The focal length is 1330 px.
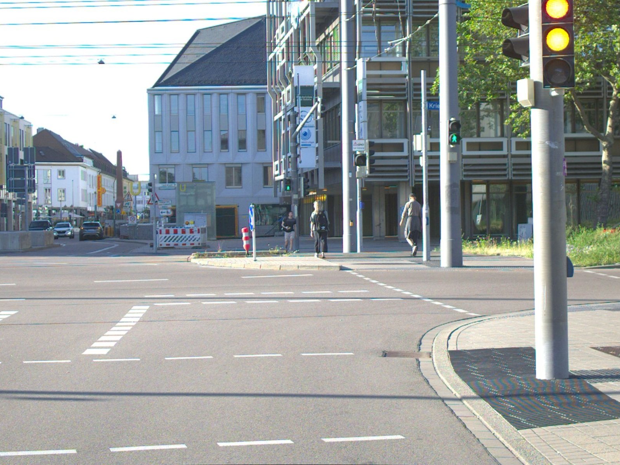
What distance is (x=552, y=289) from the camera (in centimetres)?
2361

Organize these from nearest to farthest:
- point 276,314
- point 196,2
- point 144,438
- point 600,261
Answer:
point 144,438 → point 276,314 → point 600,261 → point 196,2

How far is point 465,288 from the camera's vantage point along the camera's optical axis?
23.7 metres

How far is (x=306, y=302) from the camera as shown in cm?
2091

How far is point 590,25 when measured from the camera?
189 ft

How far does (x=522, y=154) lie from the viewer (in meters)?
66.5

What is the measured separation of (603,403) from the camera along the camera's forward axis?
33.3 feet

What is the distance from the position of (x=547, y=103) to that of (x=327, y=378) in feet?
171

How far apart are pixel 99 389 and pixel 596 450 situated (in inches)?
176

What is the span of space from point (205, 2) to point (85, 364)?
22523mm

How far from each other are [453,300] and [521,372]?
924 centimetres

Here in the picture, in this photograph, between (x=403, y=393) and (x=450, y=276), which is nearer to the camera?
(x=403, y=393)

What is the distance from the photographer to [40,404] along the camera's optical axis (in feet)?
33.3

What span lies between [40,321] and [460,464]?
428 inches

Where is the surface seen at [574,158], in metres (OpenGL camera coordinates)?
(13.23, 3.69, -66.67)

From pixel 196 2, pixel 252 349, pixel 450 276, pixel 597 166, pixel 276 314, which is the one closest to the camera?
pixel 252 349

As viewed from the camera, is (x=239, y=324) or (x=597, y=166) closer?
(x=239, y=324)

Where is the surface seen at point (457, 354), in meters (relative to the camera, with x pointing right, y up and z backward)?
(1.52, -1.25, -13.69)

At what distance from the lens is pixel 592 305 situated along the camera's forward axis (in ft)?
66.6

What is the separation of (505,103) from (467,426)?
59.7 meters

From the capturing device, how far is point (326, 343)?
48.0 ft

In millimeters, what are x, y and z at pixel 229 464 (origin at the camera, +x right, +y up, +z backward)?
(-473, -1361, -7843)

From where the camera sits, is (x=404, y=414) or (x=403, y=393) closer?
(x=404, y=414)
